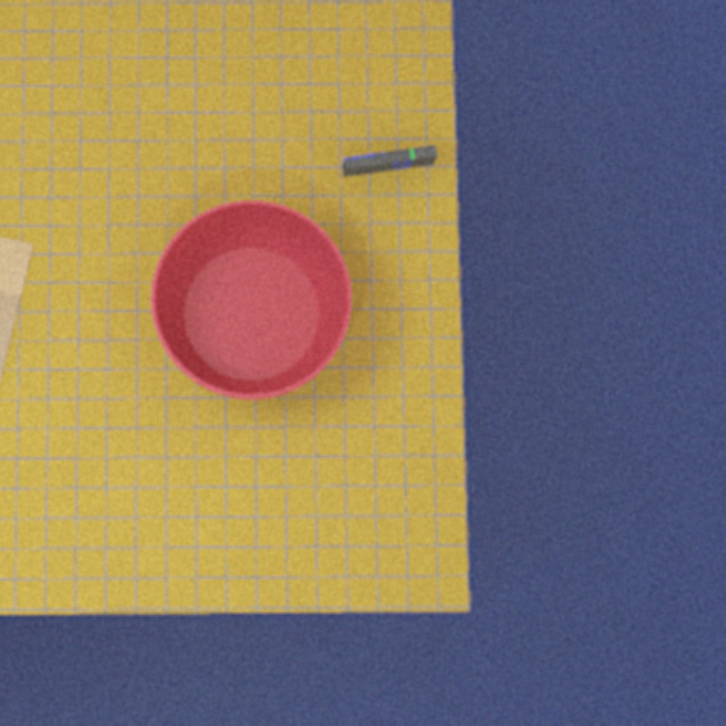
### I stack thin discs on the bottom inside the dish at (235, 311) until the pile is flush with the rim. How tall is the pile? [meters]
0.060

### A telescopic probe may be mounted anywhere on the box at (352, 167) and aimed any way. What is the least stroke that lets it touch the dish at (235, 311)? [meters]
0.058

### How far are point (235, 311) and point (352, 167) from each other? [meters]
0.137

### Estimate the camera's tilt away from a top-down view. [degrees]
9

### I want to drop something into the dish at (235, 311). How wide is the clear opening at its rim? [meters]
0.136

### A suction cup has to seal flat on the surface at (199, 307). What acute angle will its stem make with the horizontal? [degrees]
90

